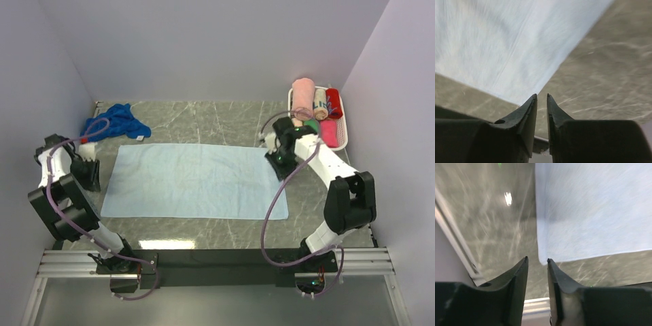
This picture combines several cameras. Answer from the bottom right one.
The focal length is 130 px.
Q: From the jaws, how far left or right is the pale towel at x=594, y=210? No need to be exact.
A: To line the gripper up with the pale towel at x=594, y=210, it needs to move 8 cm right.
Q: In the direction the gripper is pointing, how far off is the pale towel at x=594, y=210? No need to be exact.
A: Along where the gripper points, the separation between its tips and the pale towel at x=594, y=210 is 8 cm.
